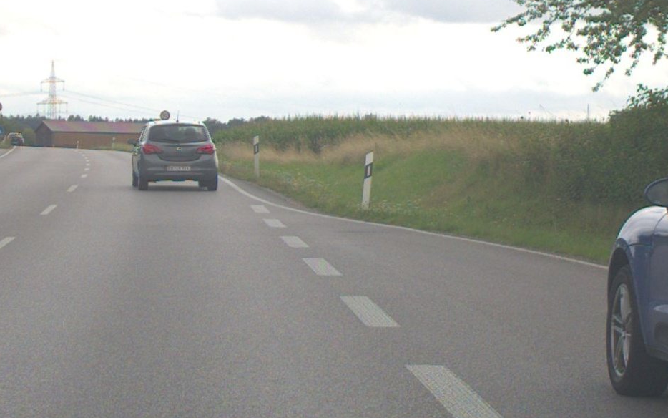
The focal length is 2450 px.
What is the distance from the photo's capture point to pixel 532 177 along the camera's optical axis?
45097 millimetres

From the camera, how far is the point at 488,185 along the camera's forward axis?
46735 mm

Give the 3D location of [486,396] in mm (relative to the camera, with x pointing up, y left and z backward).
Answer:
(-1041, -851, -13766)

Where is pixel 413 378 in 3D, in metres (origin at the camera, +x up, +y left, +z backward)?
(-1.00, -0.47, -14.72)

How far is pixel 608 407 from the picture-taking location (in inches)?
525

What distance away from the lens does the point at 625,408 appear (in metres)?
13.4

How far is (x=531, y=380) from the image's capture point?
14.7m

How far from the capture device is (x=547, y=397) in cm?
1374

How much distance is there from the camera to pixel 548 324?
62.2ft

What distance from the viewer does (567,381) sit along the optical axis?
14.7 metres

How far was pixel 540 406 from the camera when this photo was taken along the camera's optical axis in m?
13.3
